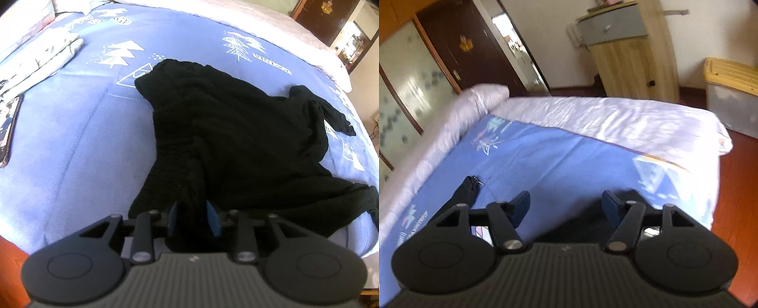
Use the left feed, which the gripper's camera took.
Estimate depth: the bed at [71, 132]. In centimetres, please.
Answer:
18.0
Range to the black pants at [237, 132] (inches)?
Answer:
8.0
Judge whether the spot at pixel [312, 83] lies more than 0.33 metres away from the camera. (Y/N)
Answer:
Y.
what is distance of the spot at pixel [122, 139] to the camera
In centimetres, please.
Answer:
19.9
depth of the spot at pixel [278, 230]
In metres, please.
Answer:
0.074
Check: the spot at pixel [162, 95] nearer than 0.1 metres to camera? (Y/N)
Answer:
N.
